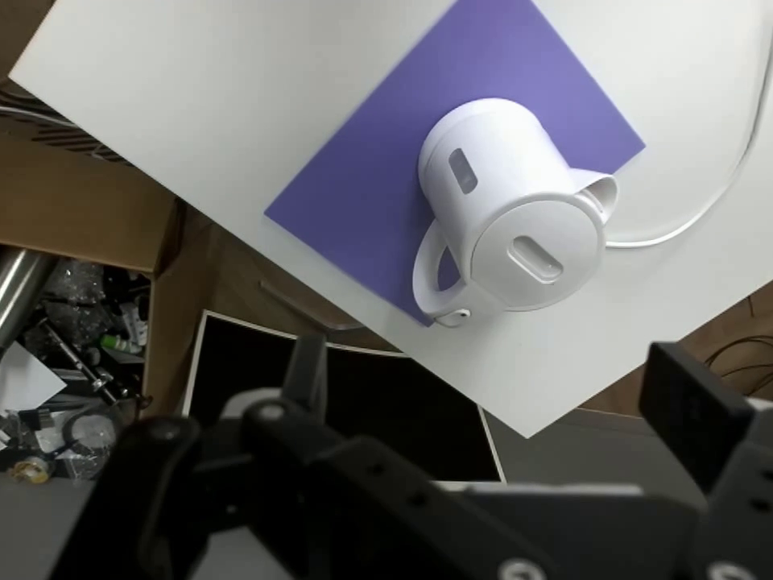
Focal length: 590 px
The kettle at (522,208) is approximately 153 mm in width.
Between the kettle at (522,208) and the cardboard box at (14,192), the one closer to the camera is the kettle.
